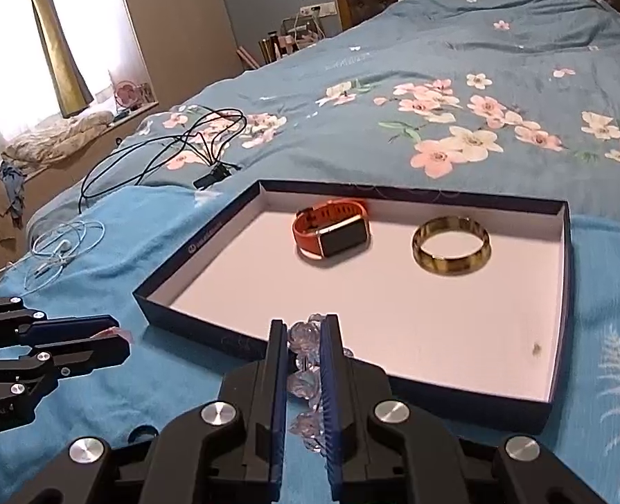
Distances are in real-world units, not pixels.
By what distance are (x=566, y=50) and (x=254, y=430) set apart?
149.4cm

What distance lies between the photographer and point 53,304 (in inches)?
15.11

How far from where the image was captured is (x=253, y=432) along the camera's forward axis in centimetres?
7.8

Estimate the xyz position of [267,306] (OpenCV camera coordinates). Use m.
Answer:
(-0.032, 0.042, 0.322)

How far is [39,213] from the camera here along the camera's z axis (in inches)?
39.66

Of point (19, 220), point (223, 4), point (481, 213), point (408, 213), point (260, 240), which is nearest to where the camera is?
point (481, 213)

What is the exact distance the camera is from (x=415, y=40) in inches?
50.23

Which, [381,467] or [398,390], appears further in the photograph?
[398,390]

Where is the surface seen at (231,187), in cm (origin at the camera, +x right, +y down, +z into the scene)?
(-12.7, -10.4, 67.7)

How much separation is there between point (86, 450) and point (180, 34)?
2.897 meters

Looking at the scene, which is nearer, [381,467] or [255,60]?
[381,467]

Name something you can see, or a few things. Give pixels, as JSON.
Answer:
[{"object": "clear crystal bead bracelet", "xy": [307, 383]}]

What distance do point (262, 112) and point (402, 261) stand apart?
886mm

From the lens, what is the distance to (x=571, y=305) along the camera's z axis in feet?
0.803

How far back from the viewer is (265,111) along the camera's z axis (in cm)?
109.6

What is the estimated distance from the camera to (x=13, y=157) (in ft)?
6.101

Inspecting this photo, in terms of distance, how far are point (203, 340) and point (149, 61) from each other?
253.5cm

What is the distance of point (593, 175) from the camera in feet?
1.588
